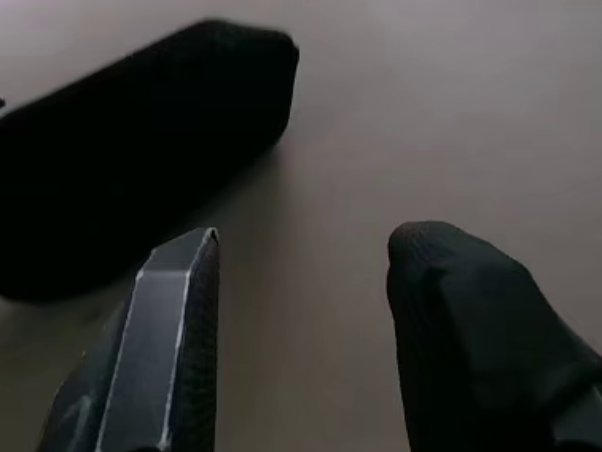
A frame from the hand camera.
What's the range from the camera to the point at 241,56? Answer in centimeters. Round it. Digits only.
21
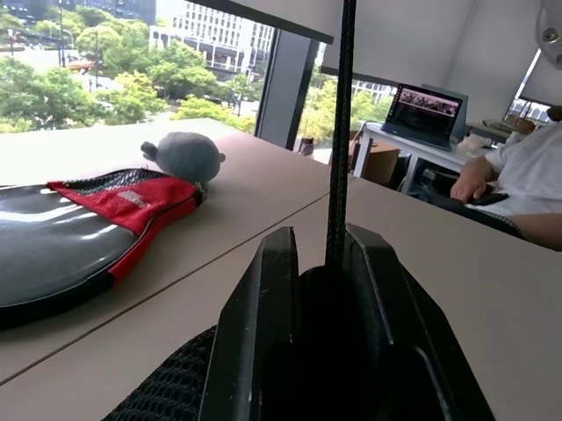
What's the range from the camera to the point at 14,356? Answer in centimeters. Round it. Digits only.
20
